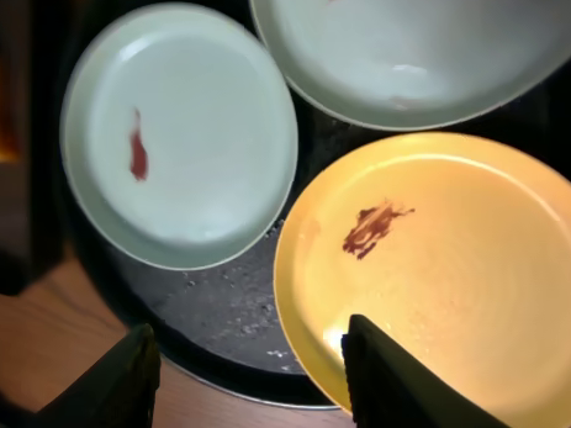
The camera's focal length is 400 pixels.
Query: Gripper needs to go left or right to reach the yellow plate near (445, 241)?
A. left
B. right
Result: B
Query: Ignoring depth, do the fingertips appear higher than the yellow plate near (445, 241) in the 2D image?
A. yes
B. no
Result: B
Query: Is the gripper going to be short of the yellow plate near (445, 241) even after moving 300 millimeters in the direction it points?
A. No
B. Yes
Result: A
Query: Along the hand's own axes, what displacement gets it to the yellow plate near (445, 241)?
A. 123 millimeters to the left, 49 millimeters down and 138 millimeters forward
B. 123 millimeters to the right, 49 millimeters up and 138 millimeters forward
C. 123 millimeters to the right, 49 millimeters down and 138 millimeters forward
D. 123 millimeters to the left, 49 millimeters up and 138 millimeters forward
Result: C
